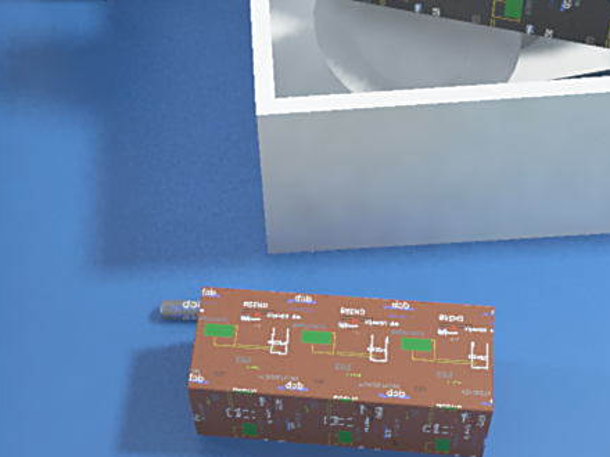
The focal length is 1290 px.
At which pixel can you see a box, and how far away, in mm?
(343, 371), 843 mm

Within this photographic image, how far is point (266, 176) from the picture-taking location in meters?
0.90

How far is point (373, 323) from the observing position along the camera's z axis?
0.86 meters

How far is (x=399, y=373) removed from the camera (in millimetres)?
842

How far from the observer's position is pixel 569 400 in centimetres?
91.1

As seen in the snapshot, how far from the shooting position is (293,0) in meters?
1.12

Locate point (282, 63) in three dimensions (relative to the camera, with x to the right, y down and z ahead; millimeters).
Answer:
(-19, -138, 1081)

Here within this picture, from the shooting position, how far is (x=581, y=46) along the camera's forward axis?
108.4 centimetres

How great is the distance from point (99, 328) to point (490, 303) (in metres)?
0.29

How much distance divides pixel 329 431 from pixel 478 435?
99 millimetres

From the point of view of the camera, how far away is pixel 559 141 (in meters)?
0.89

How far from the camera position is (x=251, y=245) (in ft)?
3.23

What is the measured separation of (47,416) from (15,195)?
197 mm

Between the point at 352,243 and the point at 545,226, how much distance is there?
0.468 feet

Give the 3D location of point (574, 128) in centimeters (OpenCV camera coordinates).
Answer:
(17.9, -6.7, 87.4)
